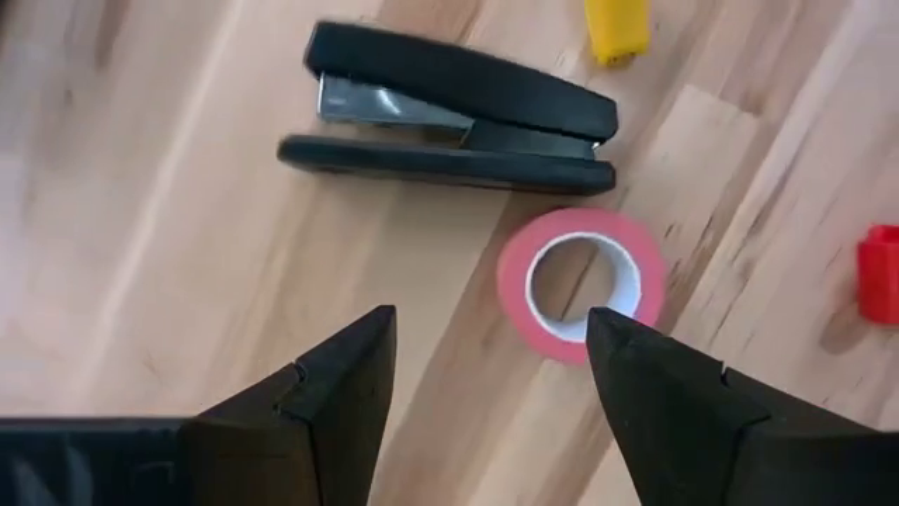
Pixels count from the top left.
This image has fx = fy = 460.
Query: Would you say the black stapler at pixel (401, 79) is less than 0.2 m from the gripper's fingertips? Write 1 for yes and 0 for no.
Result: 1
